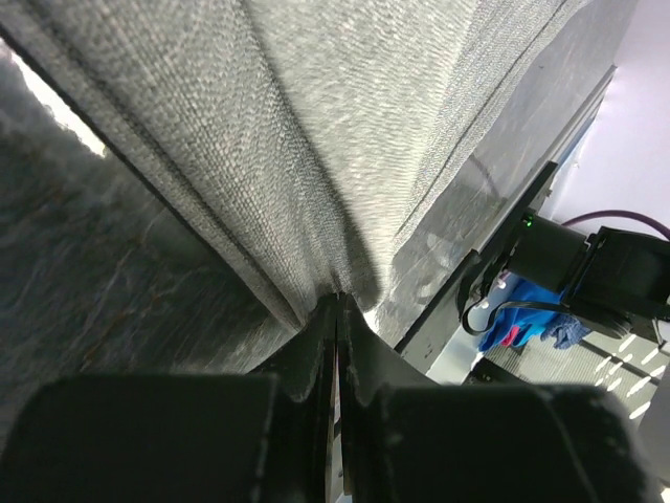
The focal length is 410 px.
Which of the two, the surface at (136,410) or the surface at (517,266), is further from the camera? Tell me briefly. -> Probably the surface at (517,266).
Does the surface at (391,479) lie beyond 60 millimetres of the camera? -> nope
Say whether the surface at (216,136) sits closer to the lens than the surface at (304,202) does. -> yep
How much distance separates the camera from the surface at (218,222)? Tell me briefly. -> Around 93 millimetres.
Measure how far the surface at (517,266) and the surface at (63,145) are from each other. Tell me briefly. -> 399 millimetres
What's the straight distance from the surface at (304,202) over to the surface at (216,136)? Tell me briefly. -> Roughly 37 millimetres.
need distance the surface at (136,410) to the surface at (391,479)
Answer in a sentence. -> It comes to 21 millimetres.
